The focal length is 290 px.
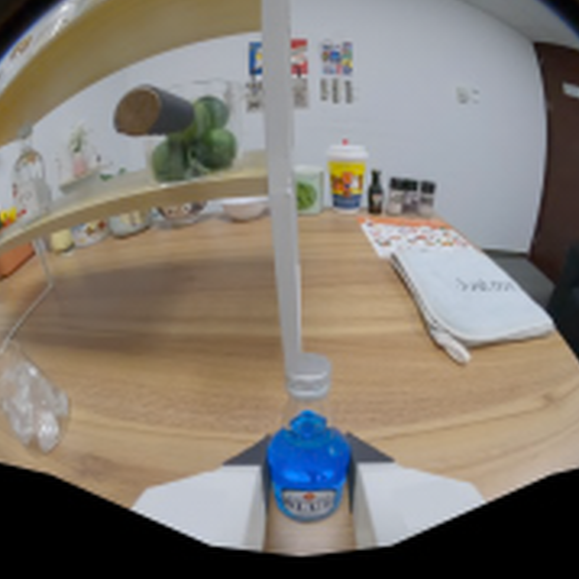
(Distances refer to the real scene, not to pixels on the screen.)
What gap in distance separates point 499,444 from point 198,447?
0.740 ft

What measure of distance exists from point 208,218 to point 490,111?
2308 millimetres

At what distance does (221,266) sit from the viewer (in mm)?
400

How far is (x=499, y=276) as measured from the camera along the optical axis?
1.037 feet

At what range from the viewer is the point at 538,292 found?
5.281 ft

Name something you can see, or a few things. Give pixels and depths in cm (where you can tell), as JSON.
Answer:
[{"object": "clear glass", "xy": [24, 399]}, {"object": "blue bottle", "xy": [308, 464], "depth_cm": 9.0}, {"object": "white cloth", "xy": [464, 299], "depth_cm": 27.2}, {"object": "desk", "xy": [182, 344], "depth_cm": 26.4}, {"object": "tall pale post", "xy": [279, 150], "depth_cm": 12.1}, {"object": "shelf", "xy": [118, 205], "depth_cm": 13.7}]

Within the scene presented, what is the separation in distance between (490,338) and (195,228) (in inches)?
21.78

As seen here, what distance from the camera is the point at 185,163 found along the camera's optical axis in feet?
0.422

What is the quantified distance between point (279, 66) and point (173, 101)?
0.168 feet

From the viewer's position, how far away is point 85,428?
172mm

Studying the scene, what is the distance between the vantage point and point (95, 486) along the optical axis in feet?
0.418

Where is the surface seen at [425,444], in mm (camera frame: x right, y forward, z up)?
(95, 160, -109)

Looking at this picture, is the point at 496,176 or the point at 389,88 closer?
the point at 389,88

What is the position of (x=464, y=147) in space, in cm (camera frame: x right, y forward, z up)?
(130.7, 163.6, 110.9)

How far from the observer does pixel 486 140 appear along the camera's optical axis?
5.160 ft

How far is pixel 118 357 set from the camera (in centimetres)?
24.8

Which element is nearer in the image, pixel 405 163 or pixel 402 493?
pixel 402 493
